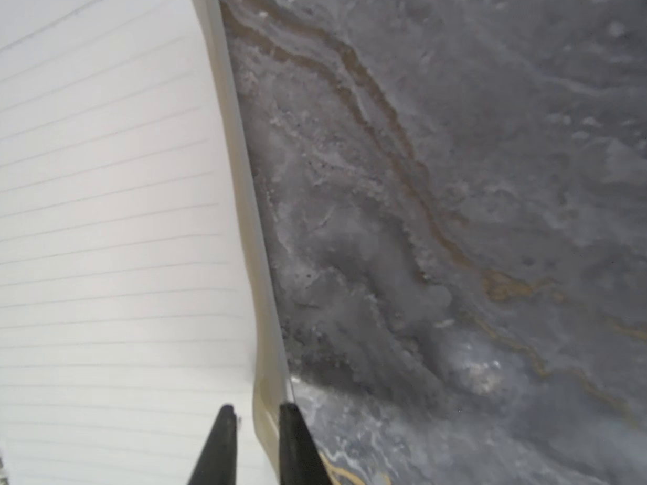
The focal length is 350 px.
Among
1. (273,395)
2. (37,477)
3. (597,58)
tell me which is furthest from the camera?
(37,477)

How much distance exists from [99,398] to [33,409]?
0.114 feet

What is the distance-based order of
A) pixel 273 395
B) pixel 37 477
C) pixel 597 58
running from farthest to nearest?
pixel 37 477, pixel 273 395, pixel 597 58

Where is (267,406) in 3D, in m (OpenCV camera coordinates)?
(-0.019, 0.048, 0.113)

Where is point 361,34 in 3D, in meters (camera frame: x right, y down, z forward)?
(0.009, -0.049, 0.089)

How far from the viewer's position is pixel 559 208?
9.2cm

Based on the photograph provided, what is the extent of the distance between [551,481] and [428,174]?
0.08 m

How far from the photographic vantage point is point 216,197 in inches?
3.88

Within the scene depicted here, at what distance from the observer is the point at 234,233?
101 mm

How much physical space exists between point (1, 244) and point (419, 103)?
144 millimetres

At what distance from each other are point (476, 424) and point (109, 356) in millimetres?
116

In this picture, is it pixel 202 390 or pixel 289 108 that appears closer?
pixel 289 108

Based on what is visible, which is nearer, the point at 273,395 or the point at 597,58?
the point at 597,58

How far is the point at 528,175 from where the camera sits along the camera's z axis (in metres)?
0.09

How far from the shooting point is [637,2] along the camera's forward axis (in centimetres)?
8.3

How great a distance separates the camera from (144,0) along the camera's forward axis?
0.285 feet

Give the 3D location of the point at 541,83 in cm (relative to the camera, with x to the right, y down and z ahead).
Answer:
(4.8, -3.4, 8.8)

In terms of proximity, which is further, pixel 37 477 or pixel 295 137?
pixel 37 477

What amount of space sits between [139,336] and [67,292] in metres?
0.03

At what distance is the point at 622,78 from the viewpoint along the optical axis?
0.09 meters

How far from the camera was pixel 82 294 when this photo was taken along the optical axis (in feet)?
0.36

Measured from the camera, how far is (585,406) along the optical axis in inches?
4.02

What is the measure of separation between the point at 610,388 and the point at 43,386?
0.18 meters
